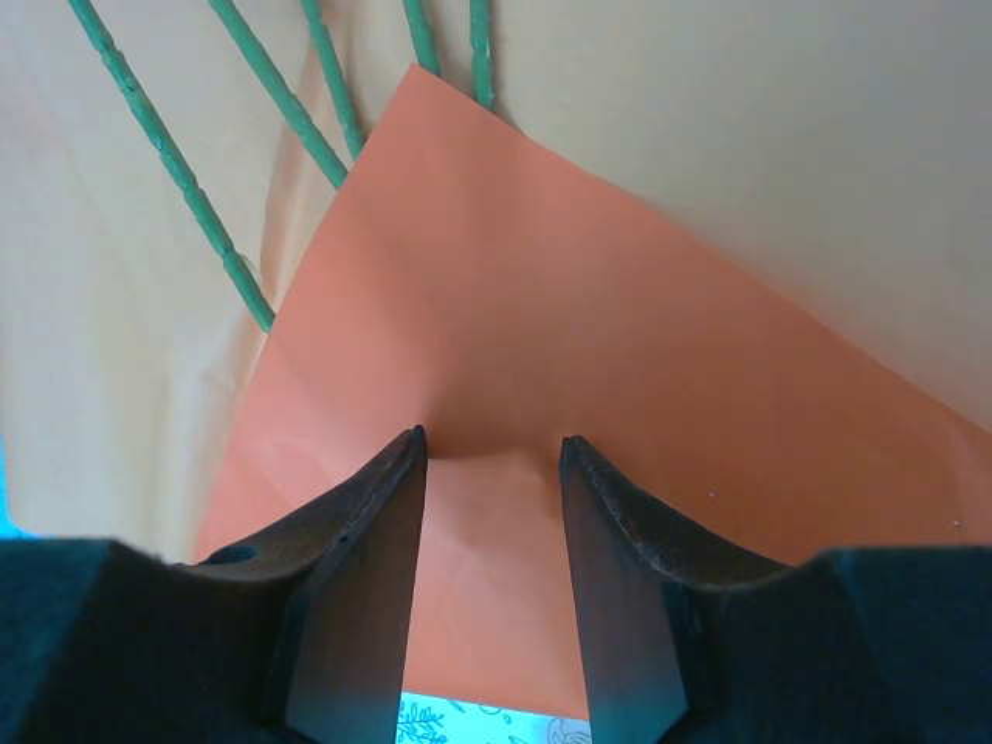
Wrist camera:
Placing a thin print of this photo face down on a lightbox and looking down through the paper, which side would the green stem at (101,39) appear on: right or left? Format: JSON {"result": "right"}
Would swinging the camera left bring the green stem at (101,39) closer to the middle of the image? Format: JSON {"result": "yes"}
